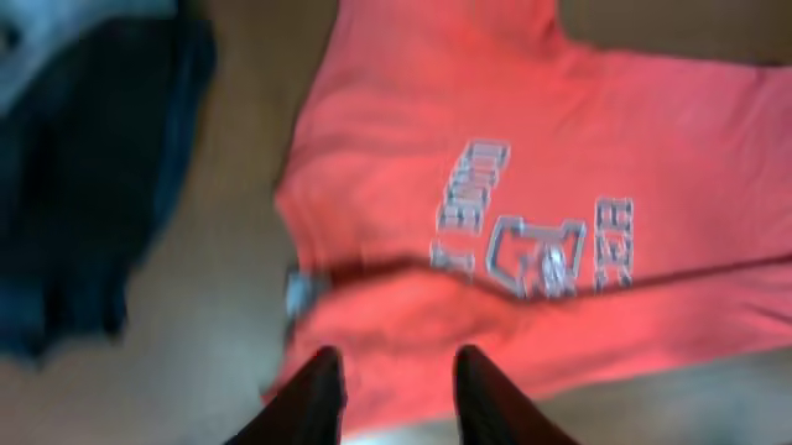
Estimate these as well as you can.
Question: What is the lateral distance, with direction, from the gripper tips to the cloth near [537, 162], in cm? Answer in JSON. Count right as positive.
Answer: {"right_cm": 13.8}

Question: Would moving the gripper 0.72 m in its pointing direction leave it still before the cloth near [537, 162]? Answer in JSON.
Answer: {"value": false}

